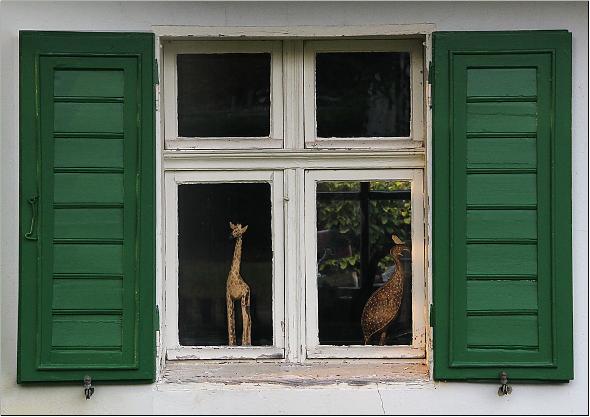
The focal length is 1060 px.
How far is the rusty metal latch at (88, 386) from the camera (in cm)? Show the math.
Edge pixels: (86, 375), (88, 399)
Physical size ≈ 10.9 cm
Size in pixels = √((88 - 86)² + (399 - 375)²) = 24 px
Depth = focal length · physical size / size in pixels = 1060 · 10.9 / 24 = 481.4 cm
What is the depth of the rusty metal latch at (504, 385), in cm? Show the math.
Edge pixels: (503, 371), (501, 396)
Physical size ≈ 11.4 cm
Size in pixels = √((503 - 501)² + (396 - 371)²) = 25 px
Depth = focal length · physical size / size in pixels = 1060 · 11.4 / 25 = 483.4 cm
